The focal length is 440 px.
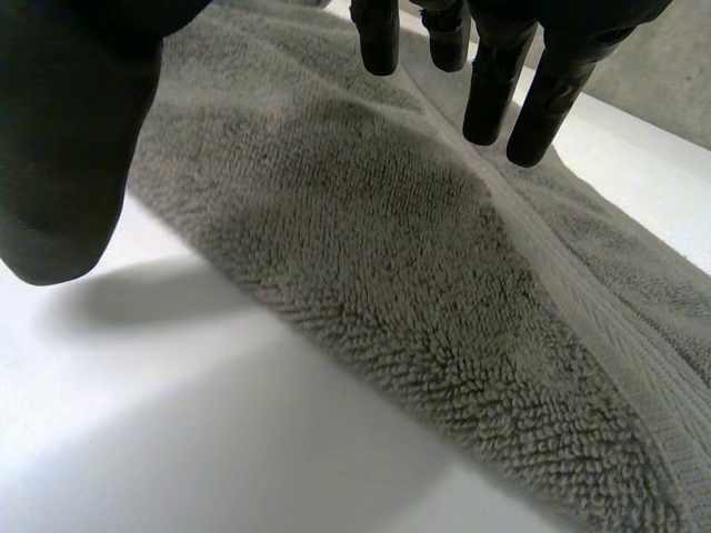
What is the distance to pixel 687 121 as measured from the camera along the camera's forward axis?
1.632 ft

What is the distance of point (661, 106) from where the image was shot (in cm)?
50.9

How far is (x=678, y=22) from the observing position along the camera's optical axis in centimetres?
47.7

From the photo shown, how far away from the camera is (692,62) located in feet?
1.571

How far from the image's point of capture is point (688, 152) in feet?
1.518

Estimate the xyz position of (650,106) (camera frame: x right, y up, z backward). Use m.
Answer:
(0.356, 0.187, -0.516)

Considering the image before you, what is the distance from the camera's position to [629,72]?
1.707 feet

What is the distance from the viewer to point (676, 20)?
478 millimetres

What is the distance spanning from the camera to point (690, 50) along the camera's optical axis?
478 millimetres

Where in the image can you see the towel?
[444, 278]
